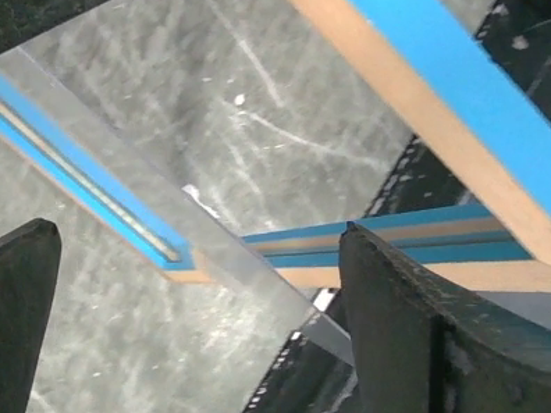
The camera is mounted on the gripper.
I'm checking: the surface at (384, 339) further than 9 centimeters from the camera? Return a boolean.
true
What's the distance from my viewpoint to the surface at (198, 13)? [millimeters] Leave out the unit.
423
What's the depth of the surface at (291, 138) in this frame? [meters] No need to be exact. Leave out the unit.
0.46
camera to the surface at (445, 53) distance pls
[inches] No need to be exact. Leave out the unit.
5
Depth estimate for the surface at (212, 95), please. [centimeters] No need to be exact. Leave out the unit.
44
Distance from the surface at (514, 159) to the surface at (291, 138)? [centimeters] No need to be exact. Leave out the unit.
32
